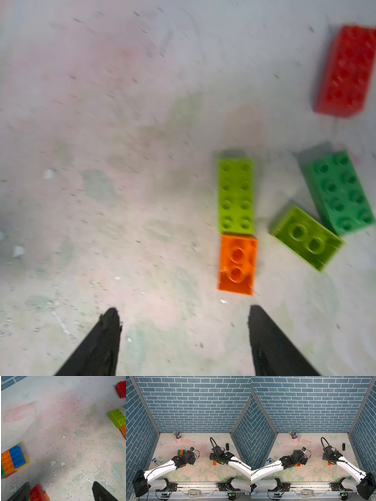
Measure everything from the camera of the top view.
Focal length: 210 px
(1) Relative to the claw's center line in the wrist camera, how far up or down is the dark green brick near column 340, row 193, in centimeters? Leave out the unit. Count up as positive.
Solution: +1.0
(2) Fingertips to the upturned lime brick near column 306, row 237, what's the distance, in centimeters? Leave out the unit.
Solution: 14.0
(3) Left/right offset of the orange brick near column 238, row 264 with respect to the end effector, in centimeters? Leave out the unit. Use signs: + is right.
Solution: +5.3
